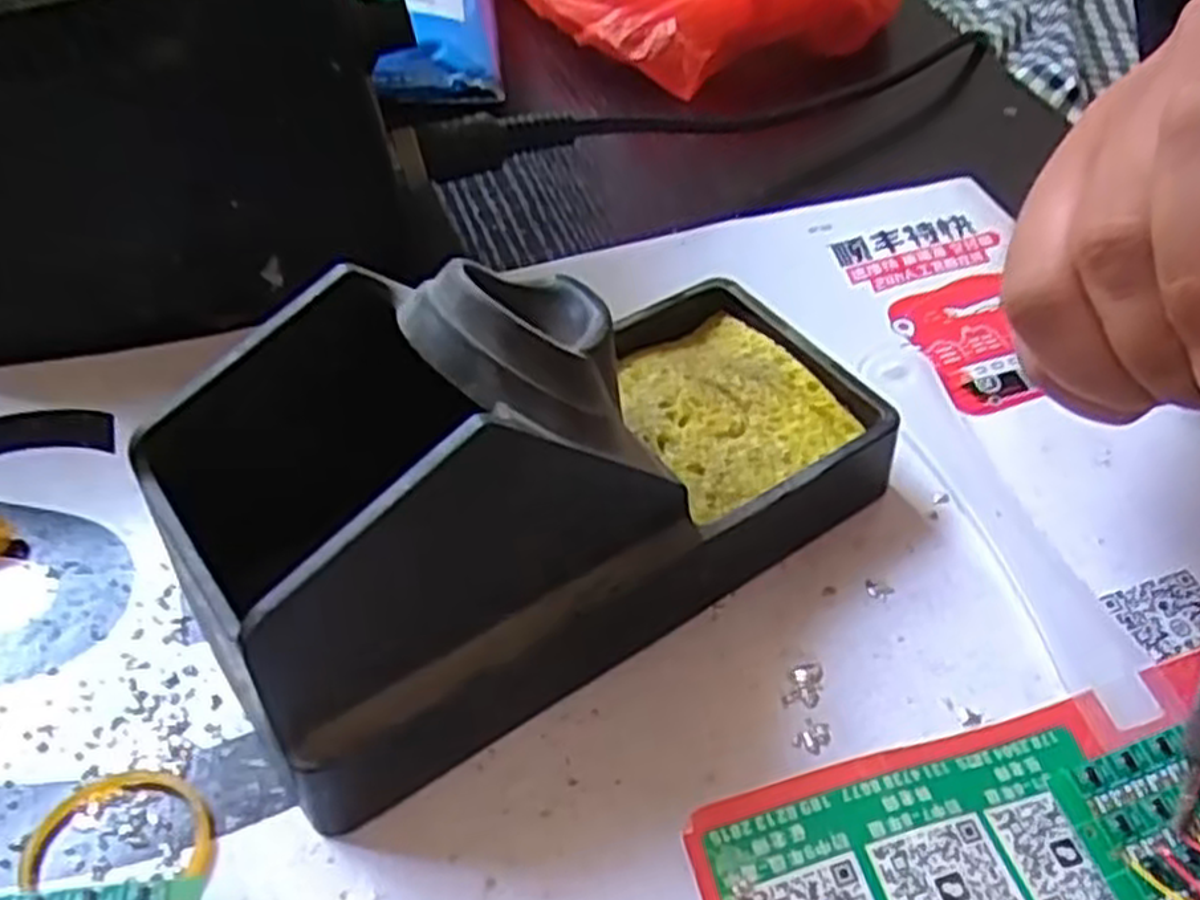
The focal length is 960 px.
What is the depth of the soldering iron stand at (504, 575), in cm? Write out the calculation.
Endpoints: (280, 774), (883, 400)
Physical size ~ 14.7 cm
Apparent size = sqrt((883 - 280)**2 + (774 - 400)**2) = 710 px
Distance from the camera = focal length * physical size / apparent size = 960 * 14.7 / 710 = 19.9 cm
